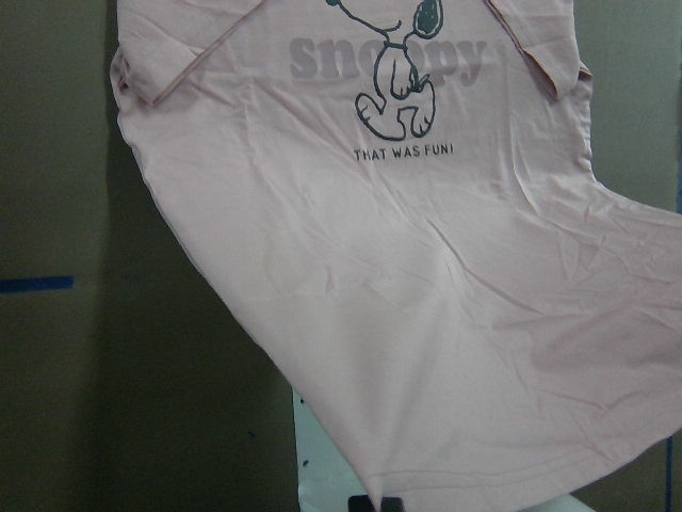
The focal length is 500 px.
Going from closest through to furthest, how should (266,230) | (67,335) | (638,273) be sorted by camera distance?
(266,230) → (67,335) → (638,273)

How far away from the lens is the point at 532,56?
481 mm

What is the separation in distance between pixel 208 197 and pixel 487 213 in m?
0.256

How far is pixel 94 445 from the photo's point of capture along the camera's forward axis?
1.266ft

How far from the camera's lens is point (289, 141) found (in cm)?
40.5

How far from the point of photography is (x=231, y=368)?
41.8cm

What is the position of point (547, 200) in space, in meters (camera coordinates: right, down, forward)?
(0.202, -0.058, 0.487)

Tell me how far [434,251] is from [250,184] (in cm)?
15.9

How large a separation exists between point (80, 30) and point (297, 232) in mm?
228

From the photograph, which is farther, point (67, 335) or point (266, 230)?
point (67, 335)

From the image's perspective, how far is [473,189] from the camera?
469mm

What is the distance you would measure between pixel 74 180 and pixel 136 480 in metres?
0.241

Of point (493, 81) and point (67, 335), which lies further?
point (493, 81)

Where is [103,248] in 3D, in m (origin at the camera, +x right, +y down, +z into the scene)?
(-0.185, -0.008, 0.385)

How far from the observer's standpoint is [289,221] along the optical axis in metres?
0.367

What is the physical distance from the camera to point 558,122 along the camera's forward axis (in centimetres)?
49.9

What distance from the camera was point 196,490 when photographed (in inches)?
16.02

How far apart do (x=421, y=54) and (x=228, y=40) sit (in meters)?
0.171

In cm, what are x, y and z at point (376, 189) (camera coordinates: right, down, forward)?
(3.0, -6.0, 42.5)

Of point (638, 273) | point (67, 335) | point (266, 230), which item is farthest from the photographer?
point (638, 273)

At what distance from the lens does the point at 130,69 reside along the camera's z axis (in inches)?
14.52

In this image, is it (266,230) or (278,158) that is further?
(278,158)

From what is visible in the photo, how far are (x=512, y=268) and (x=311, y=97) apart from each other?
227 millimetres
